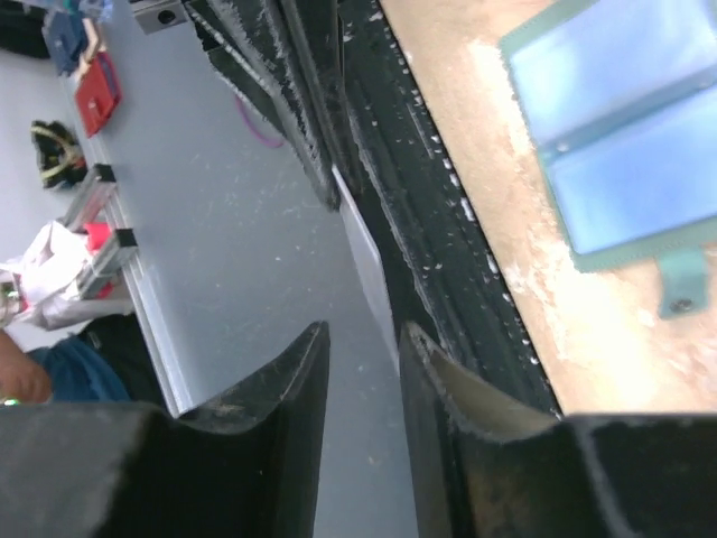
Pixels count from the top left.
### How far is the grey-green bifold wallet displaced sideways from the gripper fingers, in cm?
Right 13.6 centimetres

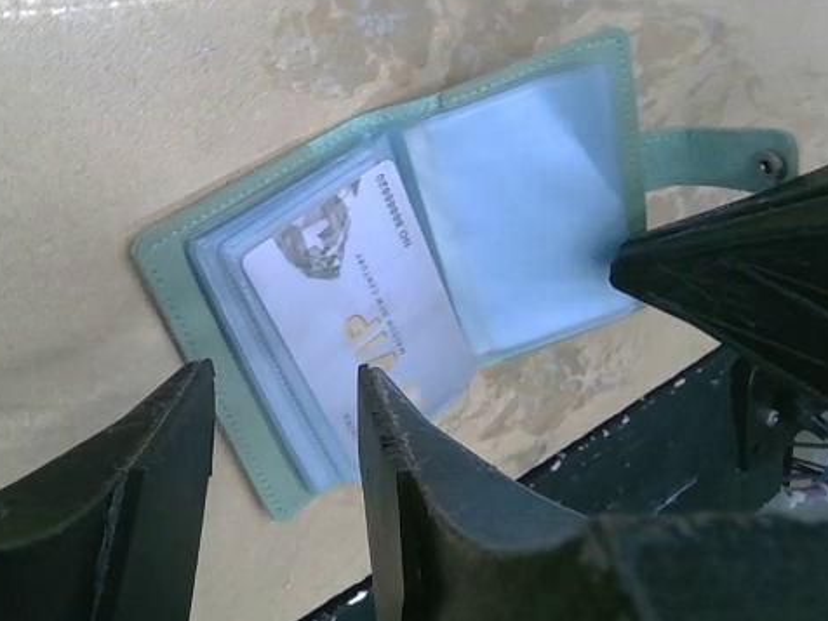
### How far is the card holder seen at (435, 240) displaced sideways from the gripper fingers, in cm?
Right 4.5 centimetres

